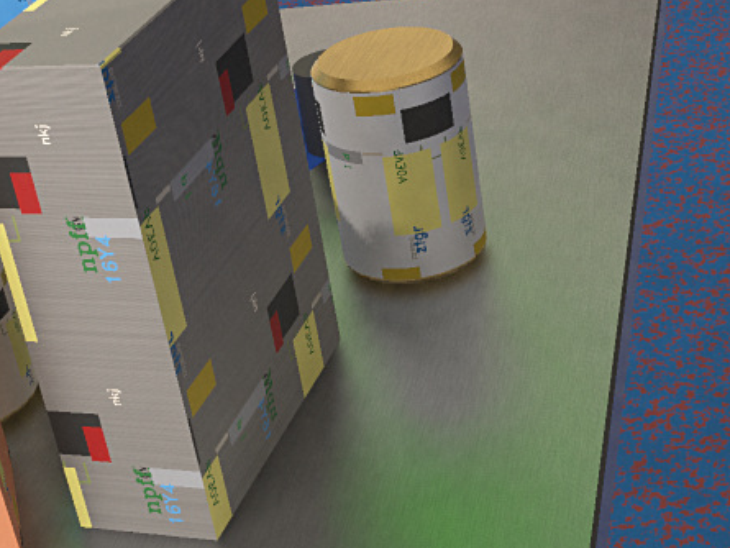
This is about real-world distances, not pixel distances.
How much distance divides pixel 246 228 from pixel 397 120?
12.7 centimetres

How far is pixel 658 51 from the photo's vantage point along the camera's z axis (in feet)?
3.44

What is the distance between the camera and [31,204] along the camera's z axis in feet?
1.91

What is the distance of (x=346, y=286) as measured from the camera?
80.8 cm

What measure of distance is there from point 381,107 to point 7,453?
0.764ft

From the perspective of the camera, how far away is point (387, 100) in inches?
29.48

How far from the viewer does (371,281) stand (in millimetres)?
809

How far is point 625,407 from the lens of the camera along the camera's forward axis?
185.3 centimetres

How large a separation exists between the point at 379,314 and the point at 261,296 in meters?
0.12

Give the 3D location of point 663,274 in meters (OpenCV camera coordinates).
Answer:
(0.387, 0.001, 2.102)

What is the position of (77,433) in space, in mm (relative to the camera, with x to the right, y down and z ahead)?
(-114, 64, 634)

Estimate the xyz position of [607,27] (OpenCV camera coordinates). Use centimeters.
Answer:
(15.9, -16.1, 106.1)

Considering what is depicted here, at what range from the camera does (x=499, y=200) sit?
865mm

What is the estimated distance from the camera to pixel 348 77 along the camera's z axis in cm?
75.5

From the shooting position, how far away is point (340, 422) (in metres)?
0.70
